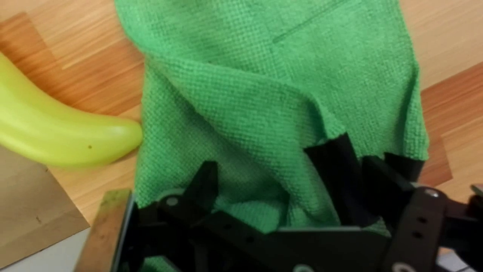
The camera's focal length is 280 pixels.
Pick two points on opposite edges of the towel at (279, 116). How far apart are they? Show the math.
Physical span ≈ 15.0 cm
Edge pixels: (141, 116), (422, 116)
Apparent span = 422 - 141 = 281 px
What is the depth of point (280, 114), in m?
0.137
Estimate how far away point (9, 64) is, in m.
0.128
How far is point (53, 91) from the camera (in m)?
0.143
